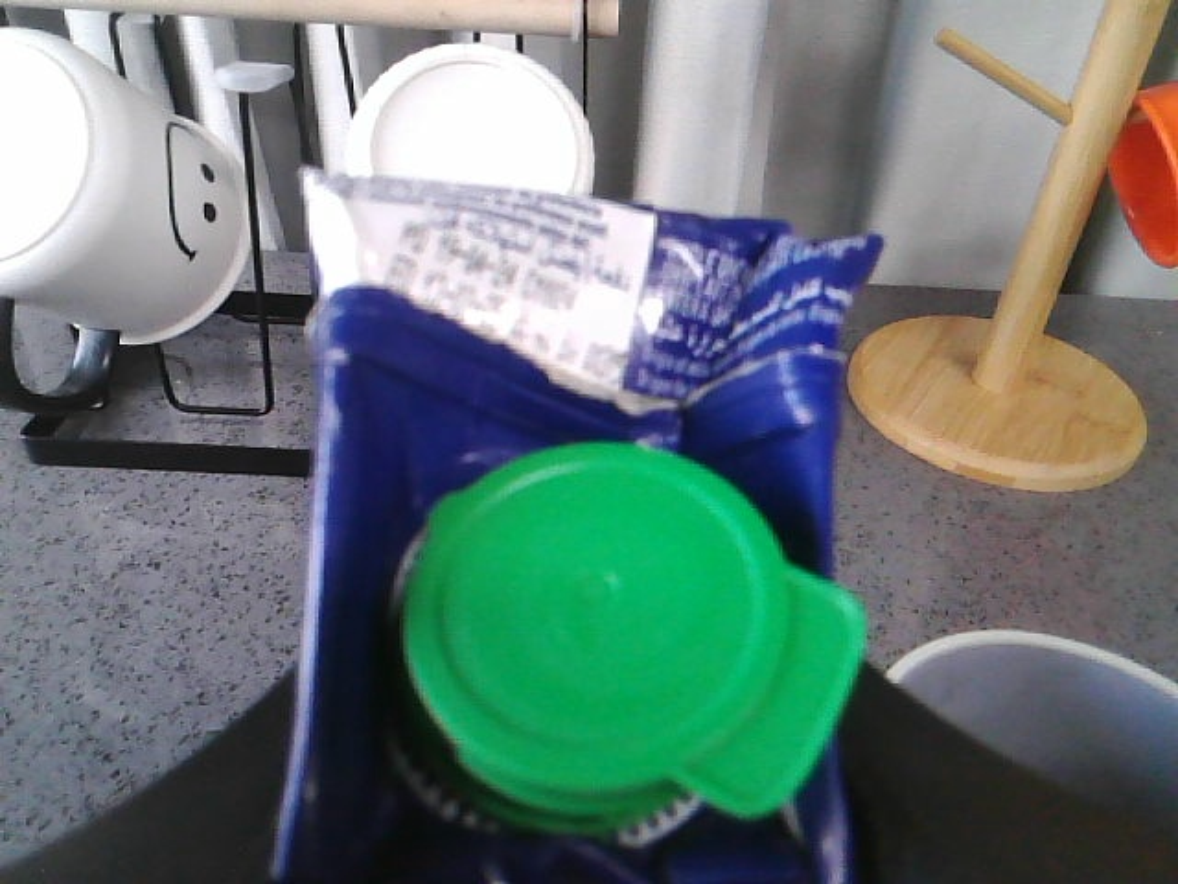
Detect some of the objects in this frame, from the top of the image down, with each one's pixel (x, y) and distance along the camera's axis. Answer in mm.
- white mug: [120, 212], 277 mm
- wooden mug stand: [1000, 400], 416 mm
- black dish rack: [54, 433], 388 mm
- white mug: [1101, 724], 185 mm

